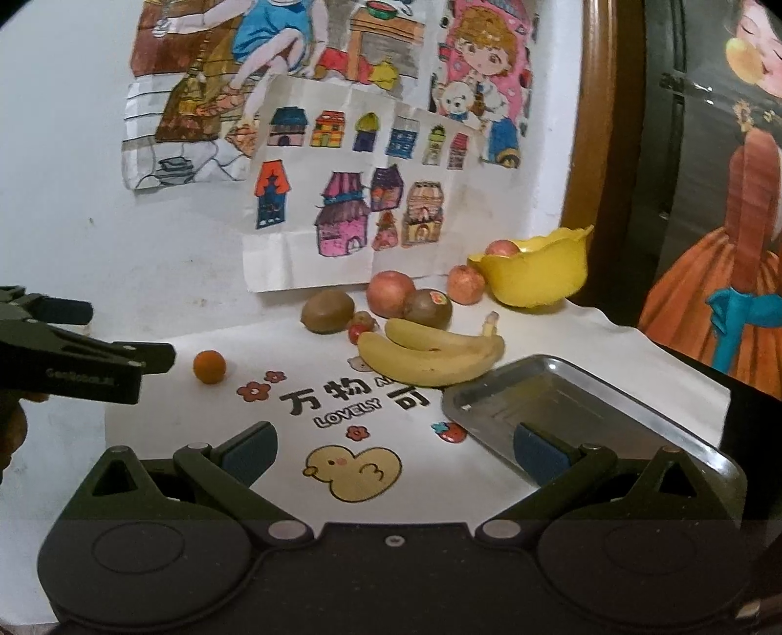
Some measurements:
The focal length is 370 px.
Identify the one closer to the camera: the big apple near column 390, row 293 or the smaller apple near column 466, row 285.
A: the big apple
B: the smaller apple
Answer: A
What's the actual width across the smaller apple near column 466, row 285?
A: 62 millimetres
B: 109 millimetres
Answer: A
